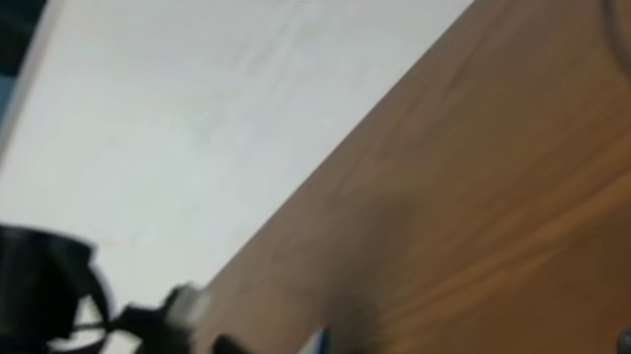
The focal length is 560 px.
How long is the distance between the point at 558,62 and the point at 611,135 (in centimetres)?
9.5

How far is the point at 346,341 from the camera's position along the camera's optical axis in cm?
42.3

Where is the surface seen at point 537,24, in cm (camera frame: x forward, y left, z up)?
(43.1, -17.1, 11.7)

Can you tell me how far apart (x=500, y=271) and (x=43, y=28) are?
1.826 feet

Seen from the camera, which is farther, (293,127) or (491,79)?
(293,127)

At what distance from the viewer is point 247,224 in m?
0.774

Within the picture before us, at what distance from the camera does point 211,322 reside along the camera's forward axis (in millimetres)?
730

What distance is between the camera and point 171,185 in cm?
74.3

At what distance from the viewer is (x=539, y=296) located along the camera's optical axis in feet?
0.939

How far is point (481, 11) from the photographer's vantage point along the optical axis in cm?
52.9

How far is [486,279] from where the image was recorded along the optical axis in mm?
327

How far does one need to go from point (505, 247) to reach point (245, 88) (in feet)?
1.294

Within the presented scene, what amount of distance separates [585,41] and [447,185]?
0.134 meters

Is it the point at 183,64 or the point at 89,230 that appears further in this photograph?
the point at 89,230

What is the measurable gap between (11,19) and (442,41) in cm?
68.5

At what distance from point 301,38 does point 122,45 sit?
203 millimetres

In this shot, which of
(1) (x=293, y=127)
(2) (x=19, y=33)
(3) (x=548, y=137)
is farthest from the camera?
(2) (x=19, y=33)

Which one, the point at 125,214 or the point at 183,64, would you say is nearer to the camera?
the point at 183,64

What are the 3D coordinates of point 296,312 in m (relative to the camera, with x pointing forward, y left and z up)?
(0.525, 0.018, -0.129)

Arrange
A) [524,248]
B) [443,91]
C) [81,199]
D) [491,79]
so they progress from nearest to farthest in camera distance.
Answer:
[524,248] → [491,79] → [443,91] → [81,199]

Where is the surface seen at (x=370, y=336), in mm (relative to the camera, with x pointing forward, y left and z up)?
(400, -40, -116)

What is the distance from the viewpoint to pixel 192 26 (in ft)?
1.973

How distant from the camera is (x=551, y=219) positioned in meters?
0.308
